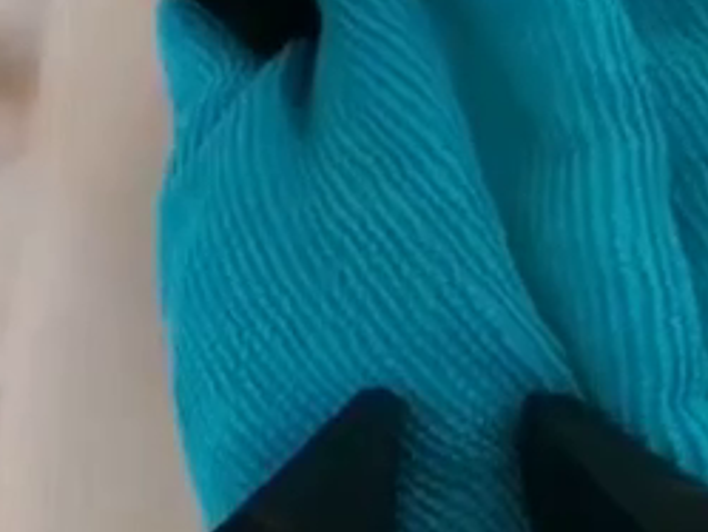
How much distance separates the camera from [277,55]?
0.159m

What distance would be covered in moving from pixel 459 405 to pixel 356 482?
3.8cm

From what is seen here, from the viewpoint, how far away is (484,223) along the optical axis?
12.7cm

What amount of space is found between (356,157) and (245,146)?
0.066 feet

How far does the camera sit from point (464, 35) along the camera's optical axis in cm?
14.3

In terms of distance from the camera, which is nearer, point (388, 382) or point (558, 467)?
point (558, 467)

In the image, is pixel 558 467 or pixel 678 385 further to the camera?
pixel 678 385

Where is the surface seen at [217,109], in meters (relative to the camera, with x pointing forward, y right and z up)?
(0.157, -0.023, 0.026)

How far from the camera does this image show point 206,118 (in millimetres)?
157

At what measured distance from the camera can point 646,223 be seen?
0.394 ft

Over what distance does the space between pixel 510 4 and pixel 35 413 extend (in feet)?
0.334

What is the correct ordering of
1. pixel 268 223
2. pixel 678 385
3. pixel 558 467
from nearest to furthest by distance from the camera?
pixel 558 467
pixel 678 385
pixel 268 223

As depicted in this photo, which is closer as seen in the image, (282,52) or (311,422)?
(311,422)

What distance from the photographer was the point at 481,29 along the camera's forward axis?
5.56 inches

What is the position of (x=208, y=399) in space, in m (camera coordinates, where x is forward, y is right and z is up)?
(0.130, -0.021, -0.019)

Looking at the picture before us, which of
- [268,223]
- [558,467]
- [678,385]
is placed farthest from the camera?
[268,223]

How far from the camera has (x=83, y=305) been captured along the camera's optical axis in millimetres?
160

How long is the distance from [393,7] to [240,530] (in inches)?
3.93

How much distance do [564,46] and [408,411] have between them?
5.7 cm

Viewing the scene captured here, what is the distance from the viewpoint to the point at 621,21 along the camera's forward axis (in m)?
0.134

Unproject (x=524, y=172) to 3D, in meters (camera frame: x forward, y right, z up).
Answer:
(0.129, 0.024, 0.013)

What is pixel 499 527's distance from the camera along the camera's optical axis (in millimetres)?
109

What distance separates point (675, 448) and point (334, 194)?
5.9 cm
